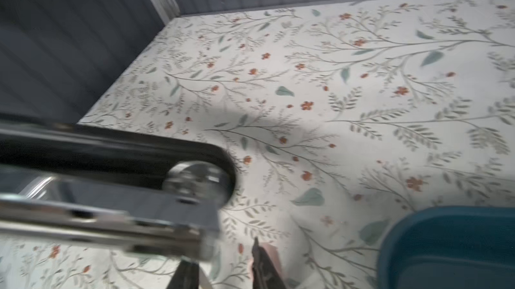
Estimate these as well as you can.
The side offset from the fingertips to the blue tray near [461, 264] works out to 17.9 centimeters to the right.
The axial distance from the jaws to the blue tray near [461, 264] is 4.1 centimeters.
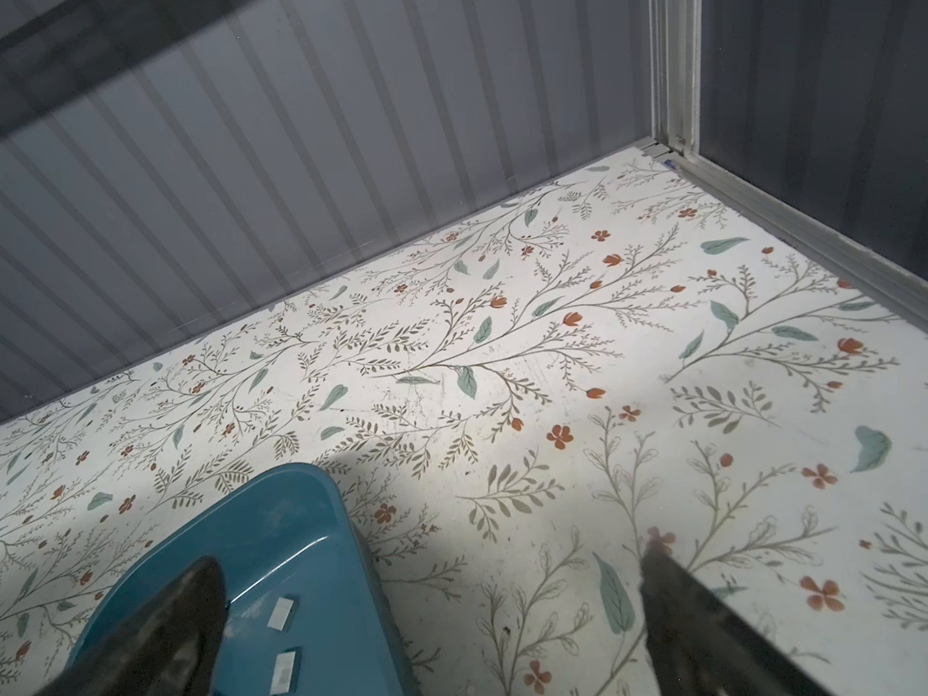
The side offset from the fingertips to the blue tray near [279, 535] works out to 10.0 centimeters to the left.
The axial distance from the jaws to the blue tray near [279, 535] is 13.5 centimeters.
